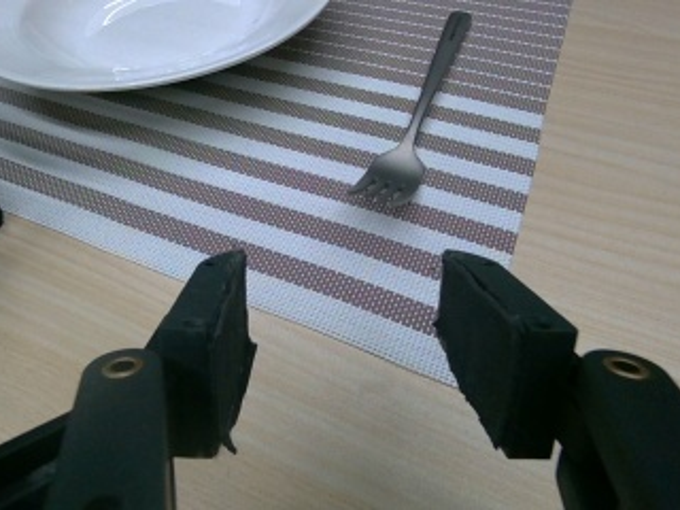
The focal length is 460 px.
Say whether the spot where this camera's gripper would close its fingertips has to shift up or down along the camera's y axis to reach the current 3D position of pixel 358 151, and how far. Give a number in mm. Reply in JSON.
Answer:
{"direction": "up", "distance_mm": 54}

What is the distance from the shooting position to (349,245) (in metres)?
0.185

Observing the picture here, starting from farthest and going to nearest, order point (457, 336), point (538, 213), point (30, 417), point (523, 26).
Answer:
point (523, 26) → point (538, 213) → point (30, 417) → point (457, 336)

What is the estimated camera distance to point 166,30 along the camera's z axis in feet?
0.880

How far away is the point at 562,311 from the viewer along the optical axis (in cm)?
16.9

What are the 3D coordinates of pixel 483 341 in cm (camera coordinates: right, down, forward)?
(2.5, 1.5, 8.3)

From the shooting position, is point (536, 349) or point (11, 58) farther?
point (11, 58)

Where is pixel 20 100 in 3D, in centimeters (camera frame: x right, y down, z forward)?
(-17.7, -8.5, 24.0)

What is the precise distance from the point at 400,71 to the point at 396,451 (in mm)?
197

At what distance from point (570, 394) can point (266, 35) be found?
0.680 feet

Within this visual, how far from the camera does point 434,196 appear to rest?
20.0cm

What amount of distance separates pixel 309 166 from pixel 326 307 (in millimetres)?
74

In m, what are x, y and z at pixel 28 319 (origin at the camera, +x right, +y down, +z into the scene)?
(-0.116, 0.024, 0.163)

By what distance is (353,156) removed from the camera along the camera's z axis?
0.215m

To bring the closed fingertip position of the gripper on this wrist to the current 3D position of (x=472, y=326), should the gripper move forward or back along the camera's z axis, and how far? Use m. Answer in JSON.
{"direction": "back", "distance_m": 0.026}

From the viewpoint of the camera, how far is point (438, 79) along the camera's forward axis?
24.4 centimetres

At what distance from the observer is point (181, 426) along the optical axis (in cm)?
7.0

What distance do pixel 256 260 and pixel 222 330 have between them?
110 millimetres

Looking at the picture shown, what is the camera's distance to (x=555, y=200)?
0.657 ft

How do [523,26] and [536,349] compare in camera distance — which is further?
[523,26]

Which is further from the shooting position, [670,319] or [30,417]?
[670,319]

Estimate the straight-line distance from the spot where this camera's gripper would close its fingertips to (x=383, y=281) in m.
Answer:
0.065

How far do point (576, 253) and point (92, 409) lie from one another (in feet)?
0.585

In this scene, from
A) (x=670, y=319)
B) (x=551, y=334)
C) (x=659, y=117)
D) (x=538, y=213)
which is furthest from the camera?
(x=659, y=117)

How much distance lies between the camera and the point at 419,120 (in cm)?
22.3

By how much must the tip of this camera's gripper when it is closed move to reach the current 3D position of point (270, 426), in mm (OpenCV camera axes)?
(-21, 47, 30)

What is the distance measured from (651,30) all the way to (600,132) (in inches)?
4.16
